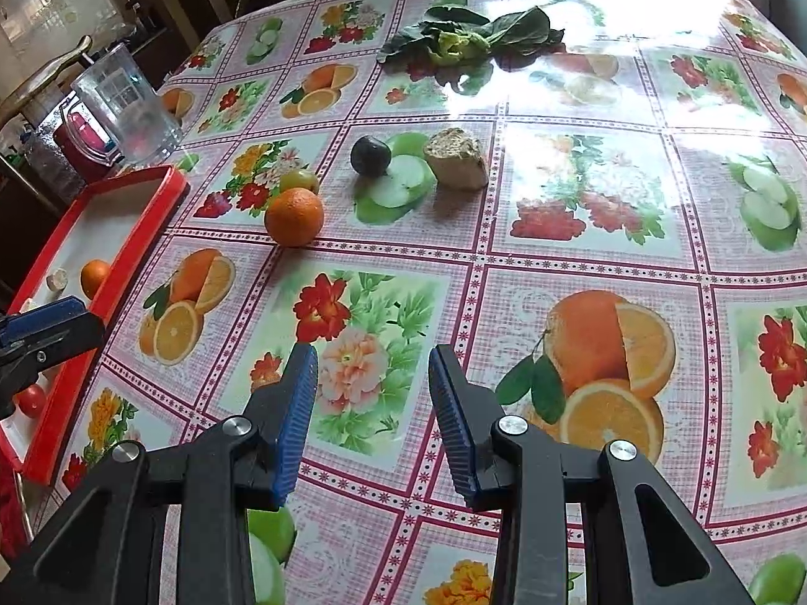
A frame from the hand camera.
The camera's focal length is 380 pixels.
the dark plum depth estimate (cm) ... 24.1
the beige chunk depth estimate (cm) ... 20.7
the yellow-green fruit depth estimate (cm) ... 24.2
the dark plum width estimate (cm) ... 2.7
